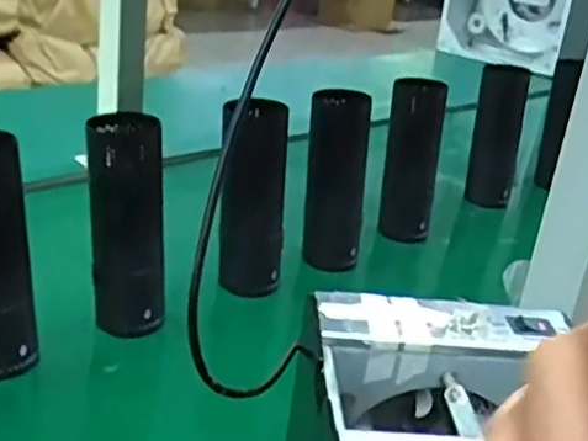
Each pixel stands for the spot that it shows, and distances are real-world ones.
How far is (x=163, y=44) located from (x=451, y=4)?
839mm

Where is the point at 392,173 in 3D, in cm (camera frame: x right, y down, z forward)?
(10.6, -5.1, 84.8)

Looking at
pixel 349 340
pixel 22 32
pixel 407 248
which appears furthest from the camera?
pixel 22 32

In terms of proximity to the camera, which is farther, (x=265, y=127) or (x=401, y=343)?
(x=265, y=127)

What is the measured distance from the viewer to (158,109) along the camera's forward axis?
4.472 feet

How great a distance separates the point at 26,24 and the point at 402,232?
4.980 feet

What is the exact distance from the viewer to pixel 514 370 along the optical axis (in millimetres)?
359

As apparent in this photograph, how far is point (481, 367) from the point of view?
358mm

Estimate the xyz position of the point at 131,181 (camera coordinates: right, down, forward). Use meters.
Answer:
(-0.121, -0.029, 0.579)

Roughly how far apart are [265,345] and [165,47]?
1699mm

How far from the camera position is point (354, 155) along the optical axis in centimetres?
74.8

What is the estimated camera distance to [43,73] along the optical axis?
2.089 metres

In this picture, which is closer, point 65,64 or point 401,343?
point 401,343

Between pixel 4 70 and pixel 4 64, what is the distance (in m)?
0.017

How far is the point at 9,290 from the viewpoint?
53.5 centimetres

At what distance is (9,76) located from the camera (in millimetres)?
1958

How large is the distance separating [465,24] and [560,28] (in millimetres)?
219

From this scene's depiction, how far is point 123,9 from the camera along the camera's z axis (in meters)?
0.866

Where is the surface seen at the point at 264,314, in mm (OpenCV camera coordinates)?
(-27, 85, 709)

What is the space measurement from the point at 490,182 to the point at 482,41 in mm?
1103

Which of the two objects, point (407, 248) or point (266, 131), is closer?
point (266, 131)

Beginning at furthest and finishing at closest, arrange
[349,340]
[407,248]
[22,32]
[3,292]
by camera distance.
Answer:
1. [22,32]
2. [407,248]
3. [3,292]
4. [349,340]

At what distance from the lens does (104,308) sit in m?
0.608
